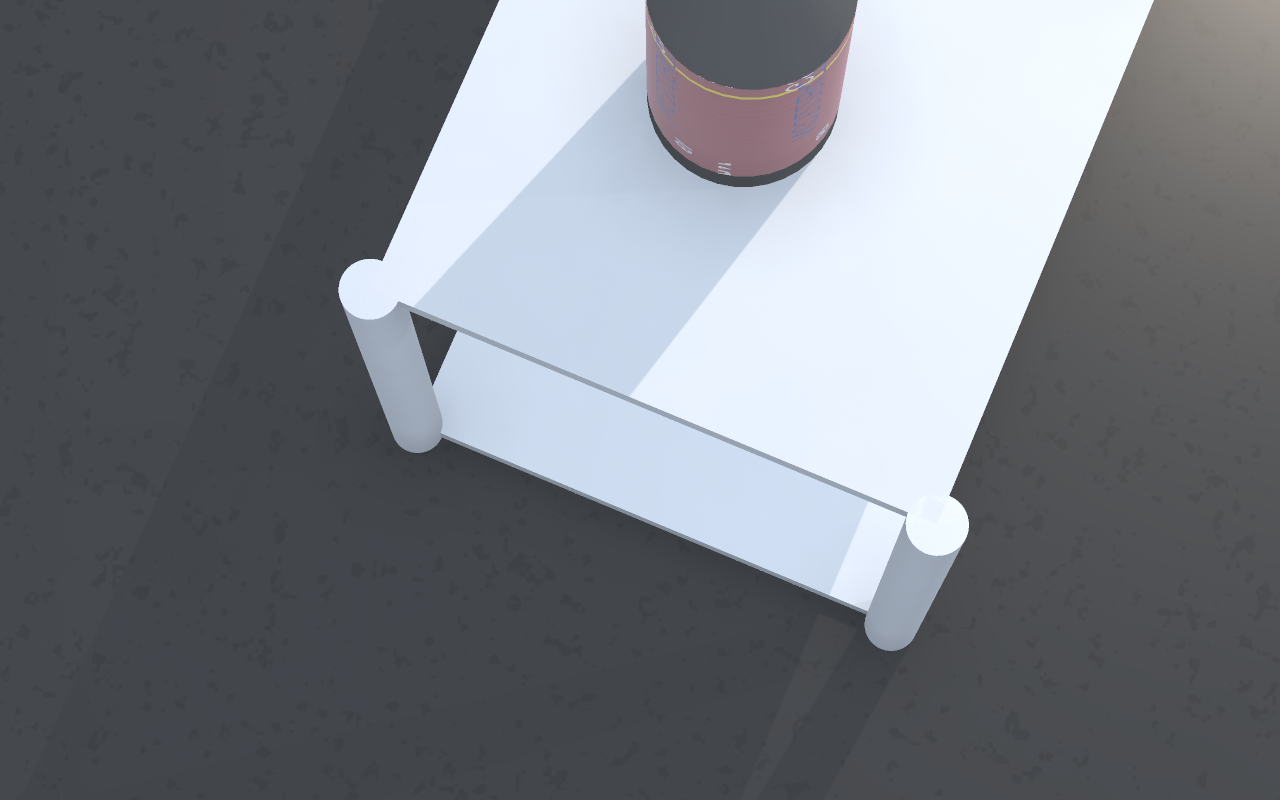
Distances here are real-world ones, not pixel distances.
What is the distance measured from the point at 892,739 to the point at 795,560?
0.083m

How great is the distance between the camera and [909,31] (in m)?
1.300

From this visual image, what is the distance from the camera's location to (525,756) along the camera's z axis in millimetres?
1512

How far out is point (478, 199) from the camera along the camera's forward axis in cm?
129.0

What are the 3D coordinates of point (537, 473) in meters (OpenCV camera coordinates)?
(-0.042, 0.030, 1.525)

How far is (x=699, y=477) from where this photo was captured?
1.524 metres

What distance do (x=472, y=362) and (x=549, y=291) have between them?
0.835 ft

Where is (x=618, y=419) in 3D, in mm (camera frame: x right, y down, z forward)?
(-9, 8, 1529)

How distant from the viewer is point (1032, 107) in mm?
1295

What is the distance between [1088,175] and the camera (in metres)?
1.558

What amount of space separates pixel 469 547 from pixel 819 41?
0.438 meters

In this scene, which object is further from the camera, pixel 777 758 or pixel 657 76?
pixel 777 758

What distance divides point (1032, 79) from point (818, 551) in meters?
0.289

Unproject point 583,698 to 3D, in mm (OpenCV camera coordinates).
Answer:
(-23, 123, 1516)

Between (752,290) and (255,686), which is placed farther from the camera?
(255,686)

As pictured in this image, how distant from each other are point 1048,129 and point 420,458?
358 mm

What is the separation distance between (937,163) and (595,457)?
0.285 meters

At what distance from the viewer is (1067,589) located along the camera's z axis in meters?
1.524

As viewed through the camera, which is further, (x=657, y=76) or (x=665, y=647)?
(x=665, y=647)

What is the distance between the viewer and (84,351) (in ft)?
5.071

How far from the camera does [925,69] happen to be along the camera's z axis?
4.258ft
